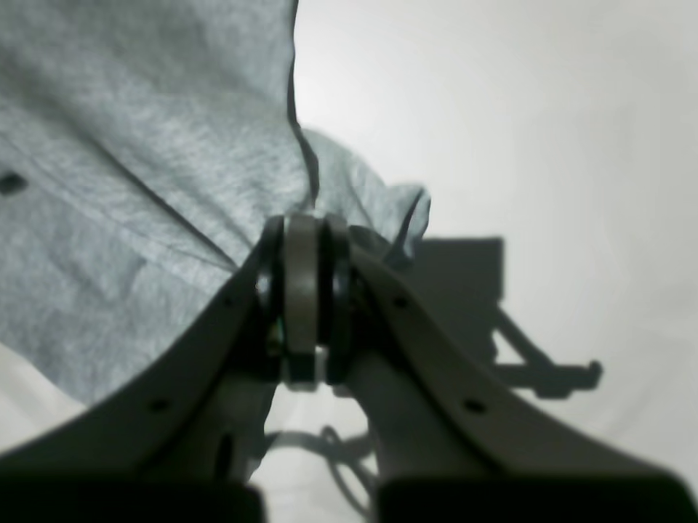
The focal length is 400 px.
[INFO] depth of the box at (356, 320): No box in view
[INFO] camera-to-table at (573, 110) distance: 196 millimeters
